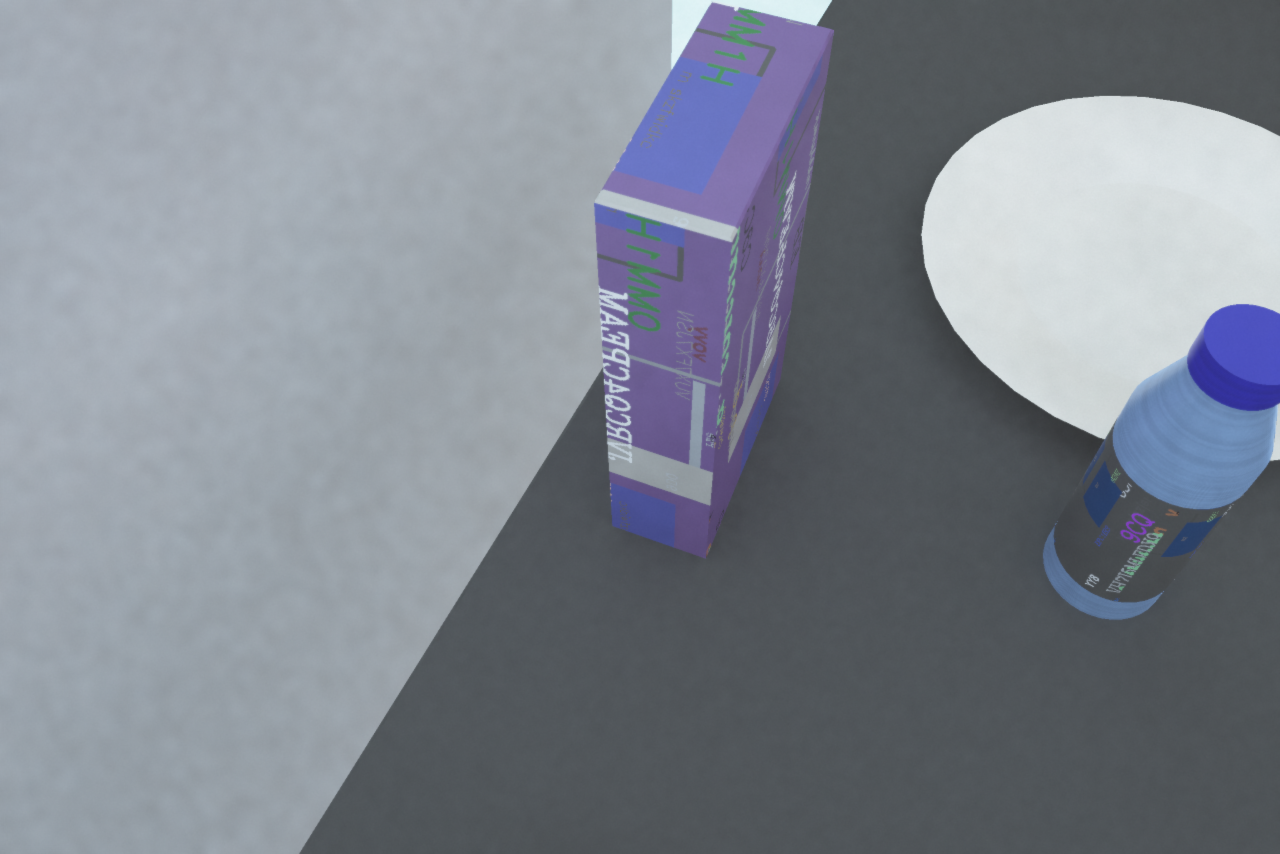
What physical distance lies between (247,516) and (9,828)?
0.211m

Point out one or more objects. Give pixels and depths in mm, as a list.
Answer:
- bottle (1170, 467): 366 mm
- box (705, 267): 323 mm

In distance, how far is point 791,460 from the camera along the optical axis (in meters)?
0.487

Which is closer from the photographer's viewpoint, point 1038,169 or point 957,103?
point 1038,169

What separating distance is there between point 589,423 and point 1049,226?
24.1cm

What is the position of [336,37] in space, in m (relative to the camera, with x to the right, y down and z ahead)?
(-0.165, -0.211, 0.635)

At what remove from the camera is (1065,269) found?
539 mm

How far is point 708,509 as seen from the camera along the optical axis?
429 millimetres

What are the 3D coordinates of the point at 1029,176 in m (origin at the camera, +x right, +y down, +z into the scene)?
(0.188, -0.121, 0.565)

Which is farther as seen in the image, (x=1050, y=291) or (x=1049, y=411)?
(x=1050, y=291)

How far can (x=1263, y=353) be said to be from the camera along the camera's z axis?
34.0 cm

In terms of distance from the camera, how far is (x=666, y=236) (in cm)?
31.9

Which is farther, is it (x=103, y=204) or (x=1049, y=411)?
(x=103, y=204)

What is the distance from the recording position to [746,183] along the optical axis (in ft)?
1.057

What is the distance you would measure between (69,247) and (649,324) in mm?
304

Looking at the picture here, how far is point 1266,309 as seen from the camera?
34.9cm

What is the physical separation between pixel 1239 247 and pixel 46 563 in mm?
591

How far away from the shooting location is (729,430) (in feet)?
1.357
